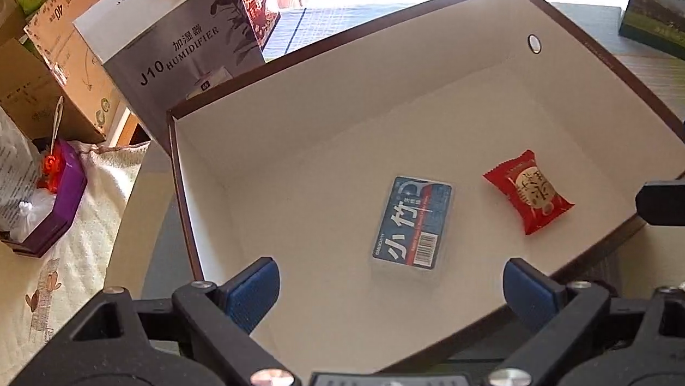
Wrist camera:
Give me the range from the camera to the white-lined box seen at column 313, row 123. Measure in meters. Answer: Around 0.379 m.
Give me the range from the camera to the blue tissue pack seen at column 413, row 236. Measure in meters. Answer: Around 0.310 m.
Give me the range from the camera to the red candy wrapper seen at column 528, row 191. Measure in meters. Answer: Around 0.326 m.
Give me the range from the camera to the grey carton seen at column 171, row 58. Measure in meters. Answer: Around 0.289 m.
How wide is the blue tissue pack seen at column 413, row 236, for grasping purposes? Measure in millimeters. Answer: Around 49 mm.
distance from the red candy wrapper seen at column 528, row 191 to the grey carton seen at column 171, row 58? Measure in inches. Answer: Around 12.4 in.
